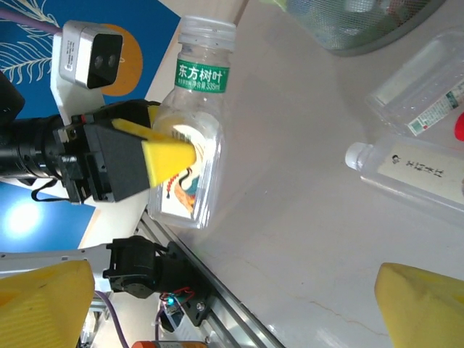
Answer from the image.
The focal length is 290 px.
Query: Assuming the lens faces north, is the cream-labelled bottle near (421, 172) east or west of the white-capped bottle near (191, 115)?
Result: east
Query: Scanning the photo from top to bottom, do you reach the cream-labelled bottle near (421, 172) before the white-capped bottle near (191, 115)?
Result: no
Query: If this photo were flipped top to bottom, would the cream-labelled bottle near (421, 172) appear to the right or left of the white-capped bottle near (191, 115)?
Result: right
